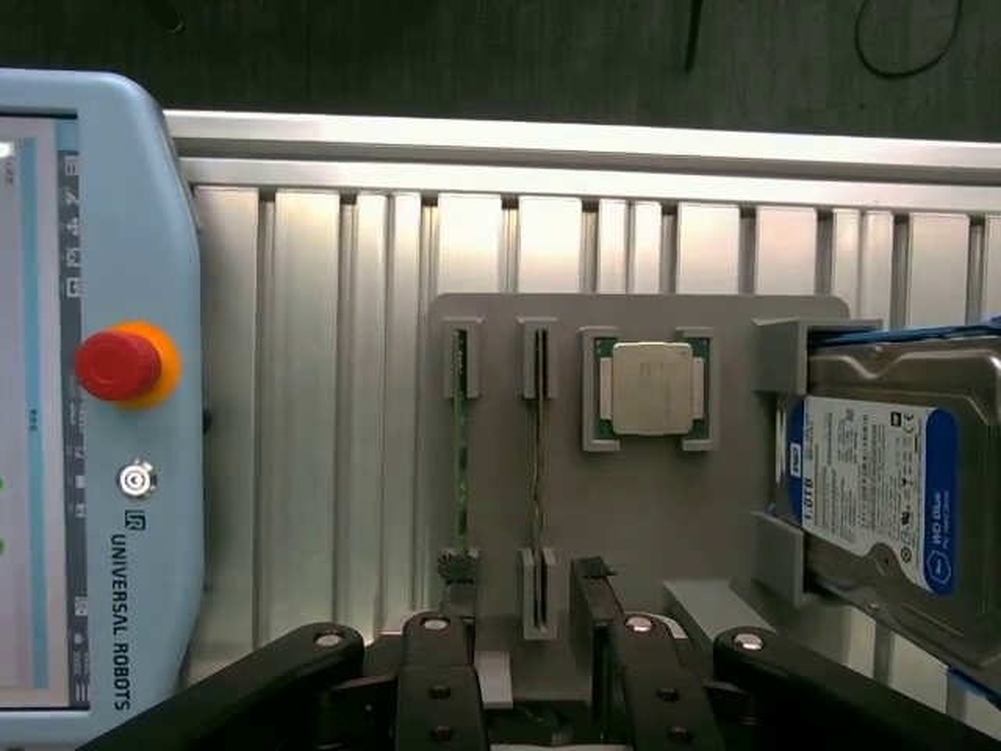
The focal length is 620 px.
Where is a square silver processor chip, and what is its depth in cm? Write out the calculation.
Pixel: (651, 371)
Endpoints: (652, 343), (652, 435)
Span in the image = 435 - 343 = 92 px
True span ≈ 4.3 cm
Depth = focal length · true span / span in the image = 620 · 4.3 / 92 = 29.0 cm
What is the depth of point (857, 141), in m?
0.310
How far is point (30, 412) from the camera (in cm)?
26.6
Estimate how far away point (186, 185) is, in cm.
27.3
